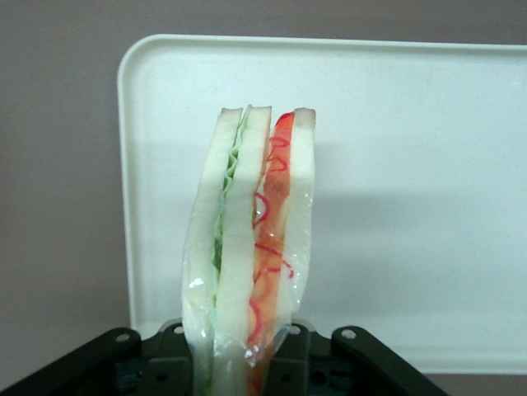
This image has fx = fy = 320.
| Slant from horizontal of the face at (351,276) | 1 degree |
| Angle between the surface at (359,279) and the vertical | 90 degrees |
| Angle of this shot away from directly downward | 9 degrees |
